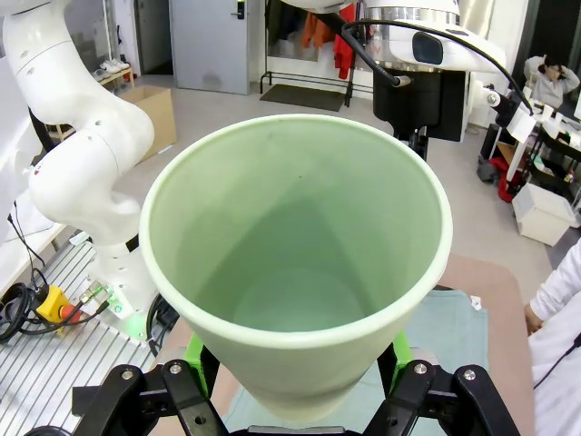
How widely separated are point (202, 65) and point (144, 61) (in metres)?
1.49

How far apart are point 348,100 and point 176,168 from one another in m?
3.72

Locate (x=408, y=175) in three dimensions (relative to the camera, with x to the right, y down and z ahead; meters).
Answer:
(0.035, -0.016, 0.097)

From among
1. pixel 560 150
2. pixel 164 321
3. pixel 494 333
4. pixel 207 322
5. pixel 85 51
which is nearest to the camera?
pixel 207 322

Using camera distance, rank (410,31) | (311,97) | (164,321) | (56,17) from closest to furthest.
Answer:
(410,31), (56,17), (164,321), (311,97)

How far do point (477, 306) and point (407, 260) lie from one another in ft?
1.68

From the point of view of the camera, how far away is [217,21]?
2937mm

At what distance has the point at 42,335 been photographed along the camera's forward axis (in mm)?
557

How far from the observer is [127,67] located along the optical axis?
2.49 metres

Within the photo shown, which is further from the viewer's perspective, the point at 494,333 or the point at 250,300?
the point at 494,333

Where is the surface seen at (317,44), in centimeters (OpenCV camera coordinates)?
(24.5, -195.2, 315.7)

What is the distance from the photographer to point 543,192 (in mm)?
1901

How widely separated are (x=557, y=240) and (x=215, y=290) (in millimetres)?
2604

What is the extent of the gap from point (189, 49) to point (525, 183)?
3.64 metres

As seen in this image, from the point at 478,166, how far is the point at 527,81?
42.11 inches

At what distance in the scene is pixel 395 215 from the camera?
0.358ft

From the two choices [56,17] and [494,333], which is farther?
[494,333]

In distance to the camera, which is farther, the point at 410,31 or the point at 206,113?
the point at 206,113

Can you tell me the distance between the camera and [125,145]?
0.46 m

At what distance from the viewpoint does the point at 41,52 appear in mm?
310

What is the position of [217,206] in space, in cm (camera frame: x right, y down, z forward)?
(-2.8, -0.7, 11.6)

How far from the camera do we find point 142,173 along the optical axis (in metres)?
2.33

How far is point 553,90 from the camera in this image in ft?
6.97
